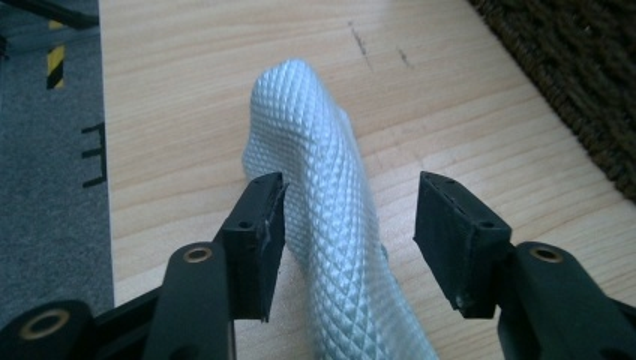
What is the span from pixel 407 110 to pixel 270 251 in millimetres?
121

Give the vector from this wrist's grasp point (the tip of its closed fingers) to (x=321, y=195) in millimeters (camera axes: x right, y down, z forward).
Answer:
(-9, -2, -26)

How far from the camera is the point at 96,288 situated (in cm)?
70.3

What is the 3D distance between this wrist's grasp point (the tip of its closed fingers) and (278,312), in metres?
0.055

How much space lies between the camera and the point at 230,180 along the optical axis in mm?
155

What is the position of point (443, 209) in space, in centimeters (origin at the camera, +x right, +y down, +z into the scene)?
(3.2, 0.8, 8.3)

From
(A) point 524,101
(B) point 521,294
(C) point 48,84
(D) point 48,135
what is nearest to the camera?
(B) point 521,294

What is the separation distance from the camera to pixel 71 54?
1000mm

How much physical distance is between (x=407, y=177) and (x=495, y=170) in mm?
43

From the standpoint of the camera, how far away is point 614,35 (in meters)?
0.134

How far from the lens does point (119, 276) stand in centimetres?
13.6

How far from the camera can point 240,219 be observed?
7.4cm

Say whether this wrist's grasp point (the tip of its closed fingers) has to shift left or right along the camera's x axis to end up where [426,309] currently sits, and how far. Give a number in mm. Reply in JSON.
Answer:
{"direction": "right", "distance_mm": 33}

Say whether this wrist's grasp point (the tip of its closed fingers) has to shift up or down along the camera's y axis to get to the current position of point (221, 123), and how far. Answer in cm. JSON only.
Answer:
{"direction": "up", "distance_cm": 3.6}

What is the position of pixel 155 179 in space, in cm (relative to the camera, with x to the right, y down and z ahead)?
(-7.8, 0.0, 15.6)

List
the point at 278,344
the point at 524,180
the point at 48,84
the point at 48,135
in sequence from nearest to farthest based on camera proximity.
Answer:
the point at 278,344, the point at 524,180, the point at 48,135, the point at 48,84

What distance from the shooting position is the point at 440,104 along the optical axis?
6.77 inches

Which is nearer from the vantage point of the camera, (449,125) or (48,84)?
(449,125)

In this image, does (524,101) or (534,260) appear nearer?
(534,260)

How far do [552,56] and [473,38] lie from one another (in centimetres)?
4.7

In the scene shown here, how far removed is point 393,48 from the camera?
19.1 cm

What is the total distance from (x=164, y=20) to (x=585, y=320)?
0.243 meters

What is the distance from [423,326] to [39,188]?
1003 millimetres

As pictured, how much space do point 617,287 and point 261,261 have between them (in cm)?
14.8

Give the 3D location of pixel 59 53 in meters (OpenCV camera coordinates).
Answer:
(-0.804, -0.394, 1.005)

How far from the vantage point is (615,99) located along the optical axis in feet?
0.458
